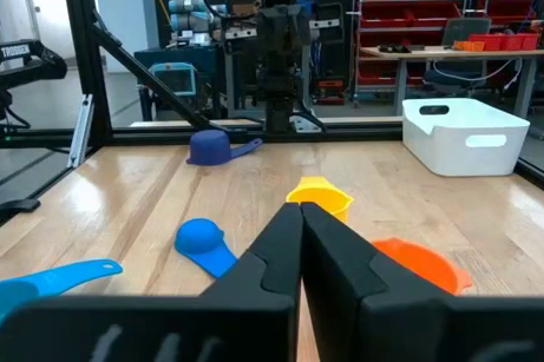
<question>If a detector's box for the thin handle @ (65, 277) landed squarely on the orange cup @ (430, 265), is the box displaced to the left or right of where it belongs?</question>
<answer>right</answer>
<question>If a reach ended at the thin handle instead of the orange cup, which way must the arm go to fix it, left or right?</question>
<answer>right</answer>
